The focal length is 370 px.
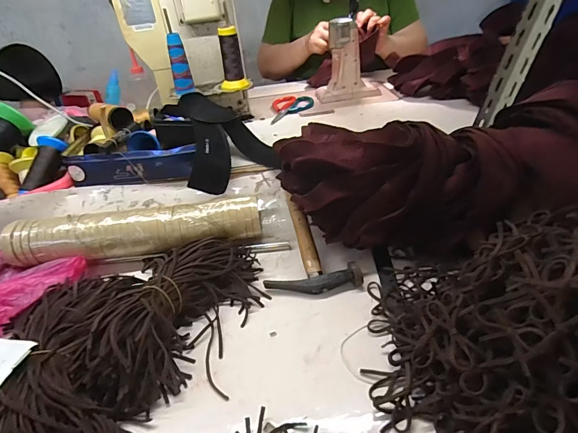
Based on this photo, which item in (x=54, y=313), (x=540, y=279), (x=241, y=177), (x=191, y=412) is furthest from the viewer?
(x=241, y=177)

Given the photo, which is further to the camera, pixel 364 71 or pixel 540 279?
pixel 364 71

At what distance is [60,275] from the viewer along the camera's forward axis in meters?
0.539

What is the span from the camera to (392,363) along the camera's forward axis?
15.94 inches

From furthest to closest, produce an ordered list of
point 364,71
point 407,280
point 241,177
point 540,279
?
point 364,71
point 241,177
point 407,280
point 540,279

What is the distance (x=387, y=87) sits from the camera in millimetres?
953

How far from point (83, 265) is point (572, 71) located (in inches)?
36.78

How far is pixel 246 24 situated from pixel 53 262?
1.621m

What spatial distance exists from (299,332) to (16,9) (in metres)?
1.898

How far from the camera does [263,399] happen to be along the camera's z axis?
38.9 centimetres

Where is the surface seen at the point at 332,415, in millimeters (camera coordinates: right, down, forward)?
(44, 201, 372)

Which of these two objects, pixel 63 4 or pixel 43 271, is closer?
pixel 43 271

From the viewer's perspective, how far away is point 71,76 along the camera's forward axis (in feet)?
5.843

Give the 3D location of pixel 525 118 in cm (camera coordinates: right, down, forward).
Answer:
(34.2, -14.2, 53.1)

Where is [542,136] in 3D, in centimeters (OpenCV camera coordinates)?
(34.9, -11.0, 50.6)

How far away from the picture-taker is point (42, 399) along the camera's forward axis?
369 mm

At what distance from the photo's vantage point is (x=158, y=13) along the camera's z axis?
737mm

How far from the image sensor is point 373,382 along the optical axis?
1.293 feet

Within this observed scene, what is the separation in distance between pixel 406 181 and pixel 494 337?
219mm

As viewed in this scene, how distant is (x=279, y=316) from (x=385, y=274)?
16.3 cm

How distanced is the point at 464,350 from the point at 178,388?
30.1 centimetres

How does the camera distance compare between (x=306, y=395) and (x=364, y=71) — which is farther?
(x=364, y=71)

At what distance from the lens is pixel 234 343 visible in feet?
1.495
